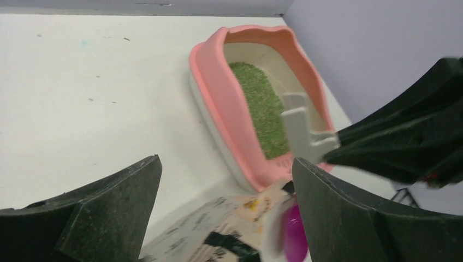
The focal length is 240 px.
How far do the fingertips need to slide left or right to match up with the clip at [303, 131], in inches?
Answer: right 2.5
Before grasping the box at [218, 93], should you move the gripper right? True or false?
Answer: false
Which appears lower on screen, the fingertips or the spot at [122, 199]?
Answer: the spot at [122, 199]
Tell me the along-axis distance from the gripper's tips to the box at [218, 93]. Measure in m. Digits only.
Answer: 0.243
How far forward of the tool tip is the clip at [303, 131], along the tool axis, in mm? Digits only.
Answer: 48
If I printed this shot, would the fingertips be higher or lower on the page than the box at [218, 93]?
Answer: lower
